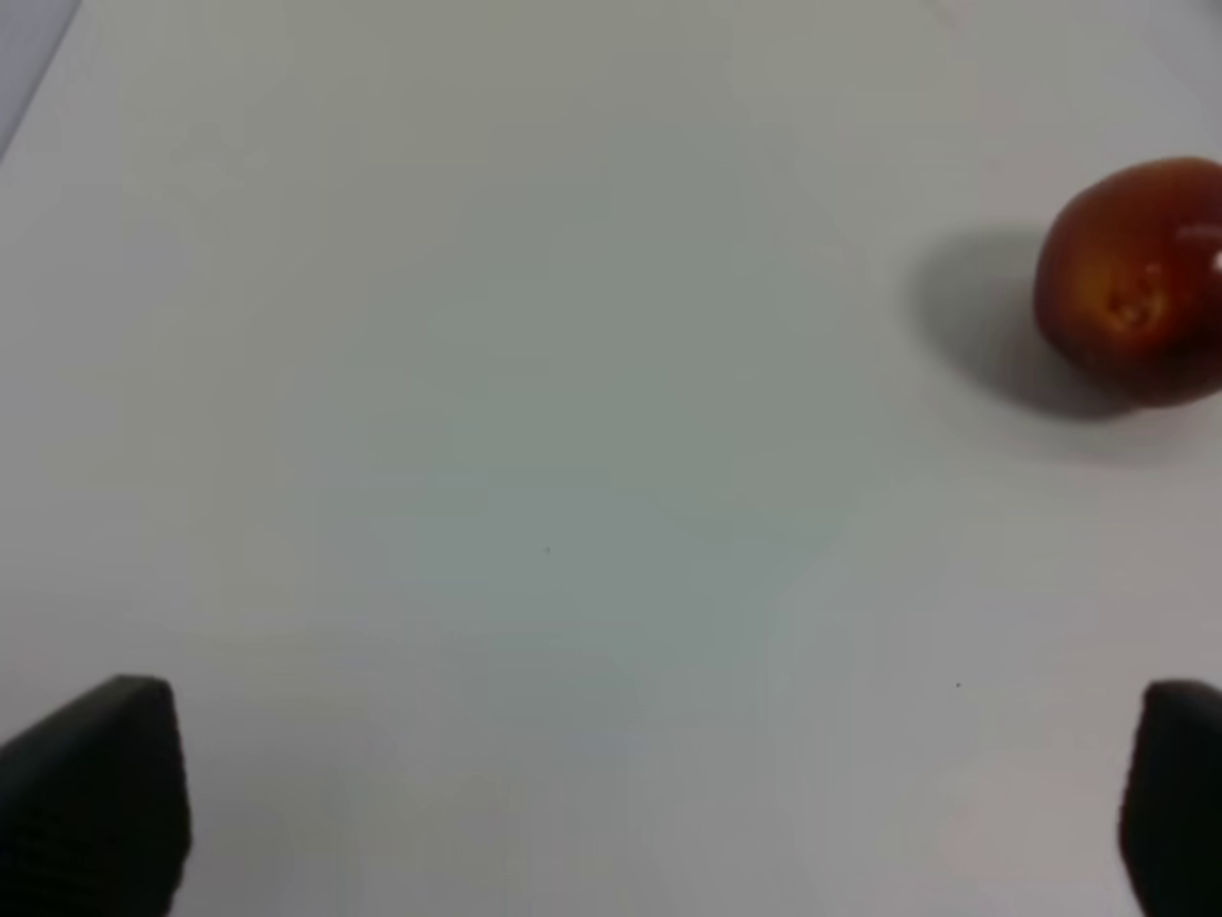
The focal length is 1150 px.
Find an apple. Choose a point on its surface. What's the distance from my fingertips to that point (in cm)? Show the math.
Where the fingertips would meet: at (653, 748), depth ≈ 12.4 cm
Apple: at (1133, 283), depth ≈ 35.2 cm
Ahead = object depth - fingertip depth = 35.2 - 12.4 = 22.8 cm
Right of the fingertips ≈ 15.1 cm
Down from the fingertips ≈ -8.5 cm
Straight-line distance = √(ahead² + right² + down²) = √(22.8² + 15.1² + (-8.5)²) = 28.6 cm
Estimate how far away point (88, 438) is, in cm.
38.2
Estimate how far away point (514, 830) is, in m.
0.321
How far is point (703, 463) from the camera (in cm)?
38.3
